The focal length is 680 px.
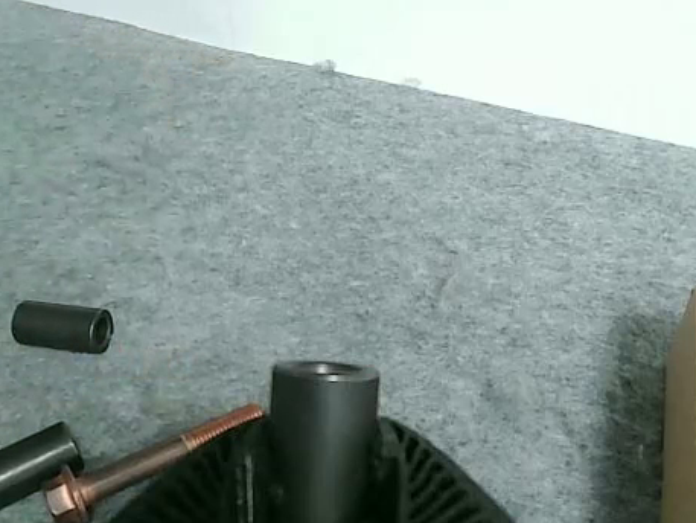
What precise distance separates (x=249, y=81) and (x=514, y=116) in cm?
17.0

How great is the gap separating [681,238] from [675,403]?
128mm

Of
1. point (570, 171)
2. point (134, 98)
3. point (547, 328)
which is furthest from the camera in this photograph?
point (134, 98)

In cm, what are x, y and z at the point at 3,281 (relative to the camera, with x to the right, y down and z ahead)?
(-14.7, 0.9, 29.7)

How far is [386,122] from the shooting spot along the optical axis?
1.371ft

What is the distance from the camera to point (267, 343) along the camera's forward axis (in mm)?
272

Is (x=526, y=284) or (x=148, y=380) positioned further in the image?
(x=526, y=284)

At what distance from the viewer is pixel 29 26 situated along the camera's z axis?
0.511 metres

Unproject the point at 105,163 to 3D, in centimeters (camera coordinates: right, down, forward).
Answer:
(-12.9, -5.2, 37.3)

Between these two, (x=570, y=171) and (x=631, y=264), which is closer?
(x=631, y=264)

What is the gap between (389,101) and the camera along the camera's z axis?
1.437 ft

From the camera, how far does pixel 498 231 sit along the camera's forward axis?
33.4 cm

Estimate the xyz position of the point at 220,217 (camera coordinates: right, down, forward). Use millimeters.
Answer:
(-62, -21, 338)

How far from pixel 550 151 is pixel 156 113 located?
231mm

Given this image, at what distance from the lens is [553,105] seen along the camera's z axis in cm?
42.7

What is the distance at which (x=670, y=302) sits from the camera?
0.295m

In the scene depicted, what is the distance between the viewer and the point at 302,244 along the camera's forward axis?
1.059ft

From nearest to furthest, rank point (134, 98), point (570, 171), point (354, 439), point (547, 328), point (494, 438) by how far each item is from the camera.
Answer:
point (354, 439) → point (494, 438) → point (547, 328) → point (570, 171) → point (134, 98)

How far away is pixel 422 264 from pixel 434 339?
0.159ft

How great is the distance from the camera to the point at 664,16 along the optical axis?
376mm

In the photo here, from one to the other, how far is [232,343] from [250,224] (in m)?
0.080

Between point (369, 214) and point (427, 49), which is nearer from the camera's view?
point (369, 214)

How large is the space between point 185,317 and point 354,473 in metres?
0.177
